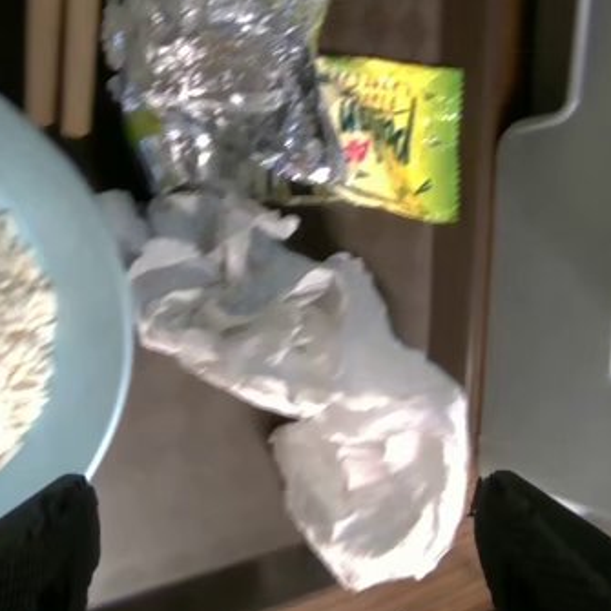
The sideways direction that takes the gripper toward the yellow-green wrapper is right.
The vertical direction in the image that takes the gripper away from the yellow-green wrapper is down.
